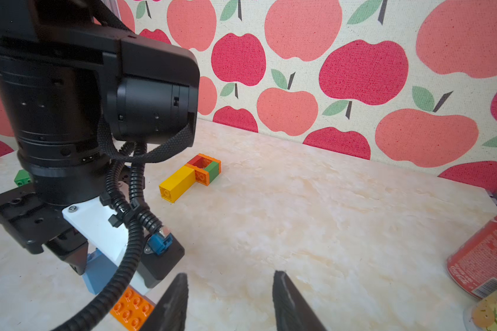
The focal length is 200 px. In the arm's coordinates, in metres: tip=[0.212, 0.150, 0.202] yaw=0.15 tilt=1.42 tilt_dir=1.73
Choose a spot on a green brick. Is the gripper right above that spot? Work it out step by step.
Green brick: at (212, 168)
Spot straight below the gripper: below the image
Offset right in the image ≈ -0.041 m
Offset up in the image ≈ 0.324 m
Image right, in the arm's axes = (cos(yaw), sin(yaw)) = (cos(0.15), sin(0.15)) = (0.989, 0.149)
Image up, in the arm's axes = (-sin(yaw), cos(yaw)) = (-0.149, 0.989)
Move = offset right × image right + offset up × image up = -0.041 × (0.989, 0.149) + 0.324 × (-0.149, 0.989) = (-0.089, 0.314) m
Goal = tip + move = (0.212, 0.150) + (-0.089, 0.314) = (0.123, 0.464) m
Distance to move = √((-0.089)² + 0.314²) = 0.326 m
Lined up (within 0.02 m)? 0.326 ≥ 0.02, so no
